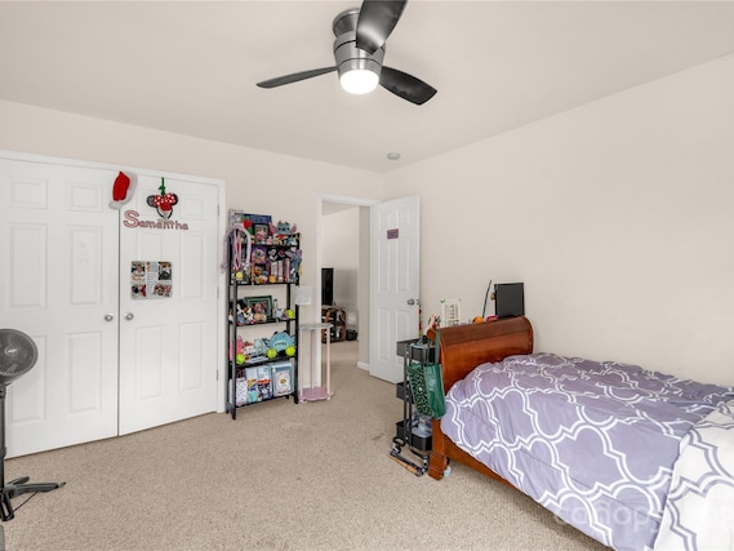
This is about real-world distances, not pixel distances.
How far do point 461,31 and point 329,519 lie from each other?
259 centimetres

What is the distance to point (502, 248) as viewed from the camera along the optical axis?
329cm

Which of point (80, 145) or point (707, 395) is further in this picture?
point (80, 145)

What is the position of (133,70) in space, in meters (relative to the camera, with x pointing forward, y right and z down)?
(2.25, -1.40, -1.23)

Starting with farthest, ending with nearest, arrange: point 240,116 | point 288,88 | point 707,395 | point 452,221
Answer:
point 452,221 → point 240,116 → point 288,88 → point 707,395

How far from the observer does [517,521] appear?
1938 mm

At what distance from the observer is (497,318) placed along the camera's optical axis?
307cm

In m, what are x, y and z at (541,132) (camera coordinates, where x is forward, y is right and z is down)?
(2.97, 1.39, -1.14)

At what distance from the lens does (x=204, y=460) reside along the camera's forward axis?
8.44 ft

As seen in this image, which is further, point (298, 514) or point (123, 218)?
point (123, 218)

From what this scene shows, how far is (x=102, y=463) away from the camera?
2534mm

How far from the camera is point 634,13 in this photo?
68.9 inches

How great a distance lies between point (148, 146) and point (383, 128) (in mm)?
1966

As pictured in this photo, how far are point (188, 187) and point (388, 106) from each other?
185 cm

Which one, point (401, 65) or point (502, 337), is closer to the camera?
point (401, 65)

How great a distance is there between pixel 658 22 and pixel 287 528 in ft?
10.2

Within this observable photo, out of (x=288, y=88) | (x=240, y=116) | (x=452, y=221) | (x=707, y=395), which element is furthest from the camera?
(x=452, y=221)

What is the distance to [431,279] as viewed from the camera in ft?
12.9

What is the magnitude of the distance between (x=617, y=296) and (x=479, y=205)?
138 cm

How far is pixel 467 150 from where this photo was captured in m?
3.55

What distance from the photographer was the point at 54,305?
8.96 feet

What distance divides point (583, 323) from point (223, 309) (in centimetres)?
299

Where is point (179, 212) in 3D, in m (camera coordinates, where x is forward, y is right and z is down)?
(3.20, -1.60, -0.54)
